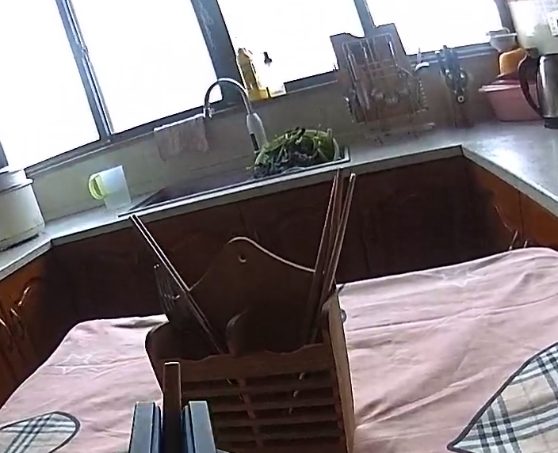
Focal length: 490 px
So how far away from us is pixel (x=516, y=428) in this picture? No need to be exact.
~0.34 m
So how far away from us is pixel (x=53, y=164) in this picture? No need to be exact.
~2.17 m
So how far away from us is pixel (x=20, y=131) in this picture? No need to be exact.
~2.30 m
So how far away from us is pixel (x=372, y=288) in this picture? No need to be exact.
~0.68 m
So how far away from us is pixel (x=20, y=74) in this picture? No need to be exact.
~2.22 m
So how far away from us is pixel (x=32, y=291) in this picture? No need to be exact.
~1.46 m
